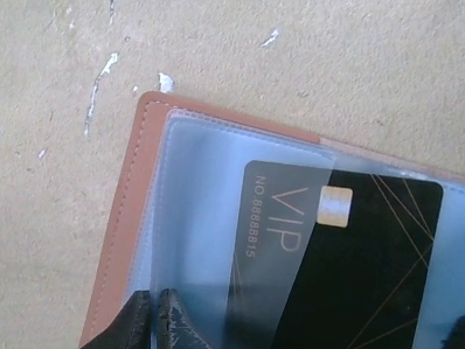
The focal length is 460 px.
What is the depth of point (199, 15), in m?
0.147
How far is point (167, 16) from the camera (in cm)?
15.0
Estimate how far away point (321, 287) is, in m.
0.134
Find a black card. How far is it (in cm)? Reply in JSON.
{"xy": [342, 332], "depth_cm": 13.3}
